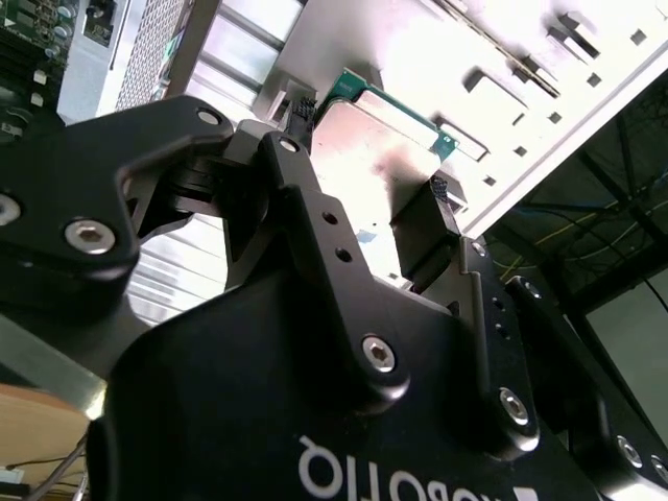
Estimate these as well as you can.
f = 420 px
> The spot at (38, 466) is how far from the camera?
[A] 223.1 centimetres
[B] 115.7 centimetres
[B]
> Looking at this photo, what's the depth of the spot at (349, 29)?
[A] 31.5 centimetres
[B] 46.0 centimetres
[A]
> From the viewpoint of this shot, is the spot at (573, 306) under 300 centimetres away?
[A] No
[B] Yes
[B]
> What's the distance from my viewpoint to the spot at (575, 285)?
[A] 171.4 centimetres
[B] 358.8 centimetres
[A]
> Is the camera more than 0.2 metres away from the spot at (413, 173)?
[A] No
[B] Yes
[A]
